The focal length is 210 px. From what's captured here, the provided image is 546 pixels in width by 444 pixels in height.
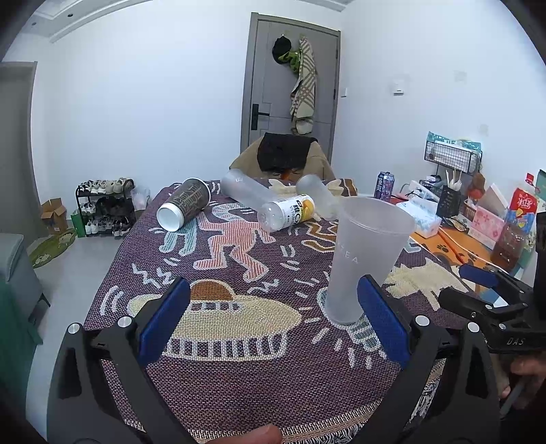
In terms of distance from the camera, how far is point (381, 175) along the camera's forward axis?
2.180ft

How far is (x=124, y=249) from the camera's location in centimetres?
31.1

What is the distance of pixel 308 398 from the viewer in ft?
0.49

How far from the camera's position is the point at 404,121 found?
3.372 ft

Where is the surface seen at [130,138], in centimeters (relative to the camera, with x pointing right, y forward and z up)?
(-128.8, 147.6, 72.5)

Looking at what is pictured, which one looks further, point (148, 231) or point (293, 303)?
point (148, 231)

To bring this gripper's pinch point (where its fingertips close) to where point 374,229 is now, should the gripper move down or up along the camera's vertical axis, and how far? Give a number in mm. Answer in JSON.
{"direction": "up", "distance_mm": 26}

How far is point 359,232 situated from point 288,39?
6.554ft

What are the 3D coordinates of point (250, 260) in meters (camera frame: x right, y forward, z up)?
(-0.039, 0.356, -0.072)

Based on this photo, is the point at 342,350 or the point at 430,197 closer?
the point at 342,350

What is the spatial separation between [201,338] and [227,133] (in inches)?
69.90

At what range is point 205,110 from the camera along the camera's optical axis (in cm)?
157.0

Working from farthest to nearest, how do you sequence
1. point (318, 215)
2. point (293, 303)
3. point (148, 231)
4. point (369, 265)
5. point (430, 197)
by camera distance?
point (430, 197) > point (318, 215) > point (148, 231) > point (293, 303) > point (369, 265)

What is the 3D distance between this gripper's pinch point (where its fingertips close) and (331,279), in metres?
0.13

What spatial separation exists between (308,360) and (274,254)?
0.699 ft

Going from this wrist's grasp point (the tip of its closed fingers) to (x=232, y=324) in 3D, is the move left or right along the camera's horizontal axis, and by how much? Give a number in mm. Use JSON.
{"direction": "left", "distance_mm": 49}

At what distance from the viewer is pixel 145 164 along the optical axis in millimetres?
1625

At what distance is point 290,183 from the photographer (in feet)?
2.38

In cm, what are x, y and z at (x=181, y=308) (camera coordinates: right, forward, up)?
(-4.7, 9.3, -4.6)

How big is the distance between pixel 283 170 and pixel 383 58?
117.8 centimetres

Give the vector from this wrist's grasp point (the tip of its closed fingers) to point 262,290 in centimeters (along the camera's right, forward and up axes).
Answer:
(-1.5, 15.8, -6.8)

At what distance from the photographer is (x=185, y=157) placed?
1707mm

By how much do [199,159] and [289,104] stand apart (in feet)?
3.15

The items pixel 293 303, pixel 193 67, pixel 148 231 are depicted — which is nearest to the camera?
pixel 293 303

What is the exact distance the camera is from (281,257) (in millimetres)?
375

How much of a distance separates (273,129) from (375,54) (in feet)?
3.73

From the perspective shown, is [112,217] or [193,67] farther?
[112,217]
